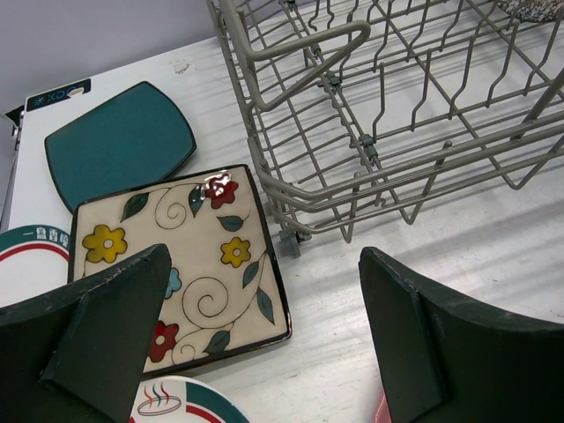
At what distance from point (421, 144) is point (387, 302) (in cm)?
33.7

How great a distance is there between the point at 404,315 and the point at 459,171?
0.338 meters

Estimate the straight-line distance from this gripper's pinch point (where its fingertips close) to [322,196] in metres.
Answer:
0.084

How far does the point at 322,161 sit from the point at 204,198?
0.144 metres

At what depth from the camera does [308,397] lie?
303mm

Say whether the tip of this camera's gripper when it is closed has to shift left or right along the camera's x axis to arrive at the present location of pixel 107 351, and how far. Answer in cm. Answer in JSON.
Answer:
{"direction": "left", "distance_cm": 4.2}

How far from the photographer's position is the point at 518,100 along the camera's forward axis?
16.15 inches

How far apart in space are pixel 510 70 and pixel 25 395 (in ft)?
1.808

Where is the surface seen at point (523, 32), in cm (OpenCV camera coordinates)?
(33.2, -24.4, 45.8)

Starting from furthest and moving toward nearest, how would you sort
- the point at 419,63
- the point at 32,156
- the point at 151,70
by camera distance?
the point at 151,70 > the point at 32,156 > the point at 419,63

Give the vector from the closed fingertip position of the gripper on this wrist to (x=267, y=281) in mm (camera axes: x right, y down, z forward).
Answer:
(-3, 50, 196)

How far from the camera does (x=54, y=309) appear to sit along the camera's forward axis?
0.077 m

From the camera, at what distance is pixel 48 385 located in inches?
2.83

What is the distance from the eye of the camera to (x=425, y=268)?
0.340 m

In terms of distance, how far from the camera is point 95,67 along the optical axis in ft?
1.850

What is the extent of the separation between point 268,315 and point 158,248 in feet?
0.692

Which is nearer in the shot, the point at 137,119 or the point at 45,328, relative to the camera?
the point at 45,328

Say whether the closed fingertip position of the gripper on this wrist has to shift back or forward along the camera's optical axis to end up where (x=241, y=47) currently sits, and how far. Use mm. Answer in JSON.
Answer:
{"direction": "forward", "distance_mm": 24}

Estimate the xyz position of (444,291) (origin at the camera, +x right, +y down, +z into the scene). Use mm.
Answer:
(46, 21, 93)

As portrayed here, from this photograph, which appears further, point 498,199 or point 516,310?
point 498,199

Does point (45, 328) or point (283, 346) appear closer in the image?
point (45, 328)

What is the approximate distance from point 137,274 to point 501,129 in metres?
0.433

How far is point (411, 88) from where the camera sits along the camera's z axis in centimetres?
44.6

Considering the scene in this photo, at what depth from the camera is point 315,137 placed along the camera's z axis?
429mm

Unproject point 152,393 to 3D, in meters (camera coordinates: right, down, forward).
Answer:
(-0.110, 0.160, 0.307)

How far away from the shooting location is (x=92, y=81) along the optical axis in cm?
56.1

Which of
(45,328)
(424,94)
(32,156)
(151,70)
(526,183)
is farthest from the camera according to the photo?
(151,70)
